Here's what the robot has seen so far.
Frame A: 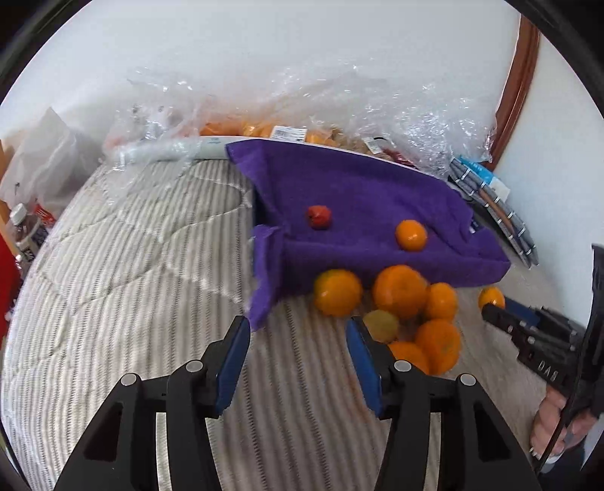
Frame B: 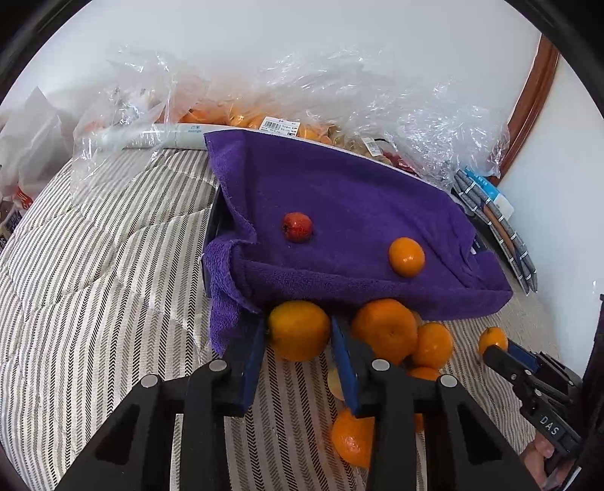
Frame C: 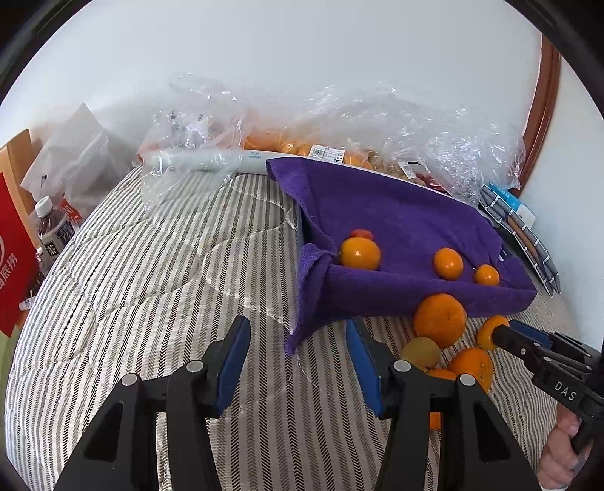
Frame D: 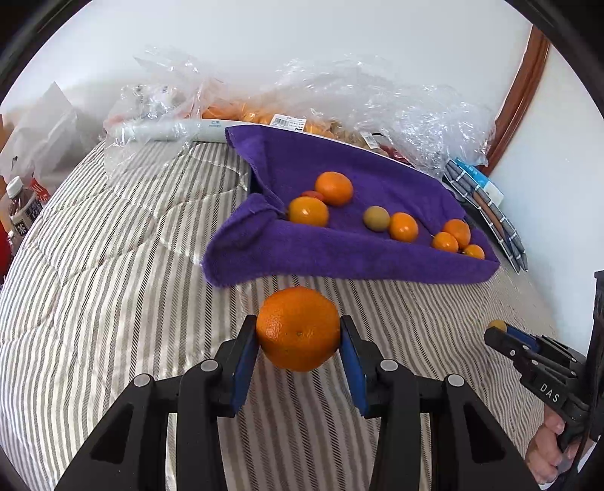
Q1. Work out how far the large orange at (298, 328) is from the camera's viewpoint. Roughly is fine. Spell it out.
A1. One hundred one millimetres.

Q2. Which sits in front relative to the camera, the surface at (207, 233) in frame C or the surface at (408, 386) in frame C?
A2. The surface at (408, 386) in frame C.

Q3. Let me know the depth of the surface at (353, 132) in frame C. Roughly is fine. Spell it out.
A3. Three hundred seventy-five millimetres.

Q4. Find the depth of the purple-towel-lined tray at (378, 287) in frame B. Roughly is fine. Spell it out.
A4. One hundred thirty-three millimetres.

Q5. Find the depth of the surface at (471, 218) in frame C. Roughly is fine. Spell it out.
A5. Three hundred eighteen millimetres.

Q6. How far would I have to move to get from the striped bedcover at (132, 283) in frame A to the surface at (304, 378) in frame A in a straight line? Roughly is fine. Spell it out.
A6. One hundred forty-three millimetres.

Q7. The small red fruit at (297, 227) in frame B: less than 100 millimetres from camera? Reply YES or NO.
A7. NO.

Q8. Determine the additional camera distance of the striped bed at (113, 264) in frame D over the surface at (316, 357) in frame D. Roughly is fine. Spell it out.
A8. Thirty-one millimetres.

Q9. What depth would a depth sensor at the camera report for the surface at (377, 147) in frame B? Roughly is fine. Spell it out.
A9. Three hundred forty-four millimetres.

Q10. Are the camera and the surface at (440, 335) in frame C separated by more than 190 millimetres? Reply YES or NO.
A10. NO.

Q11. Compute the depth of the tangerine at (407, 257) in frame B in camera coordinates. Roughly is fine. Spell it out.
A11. One hundred seventy-eight millimetres.

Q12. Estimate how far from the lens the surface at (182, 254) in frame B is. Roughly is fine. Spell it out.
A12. One hundred fifty-two millimetres.

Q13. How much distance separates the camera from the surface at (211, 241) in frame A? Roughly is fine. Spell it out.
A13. One hundred ninety-one millimetres.

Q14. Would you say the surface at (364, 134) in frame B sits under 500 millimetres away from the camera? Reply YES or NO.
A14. YES.

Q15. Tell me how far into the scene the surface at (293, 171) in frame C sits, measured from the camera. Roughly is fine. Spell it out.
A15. Two hundred fifty-six millimetres.

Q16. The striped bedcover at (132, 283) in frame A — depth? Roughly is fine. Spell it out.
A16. One hundred forty-five millimetres.

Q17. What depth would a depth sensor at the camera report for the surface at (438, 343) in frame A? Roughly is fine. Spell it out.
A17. One hundred twenty-nine millimetres.

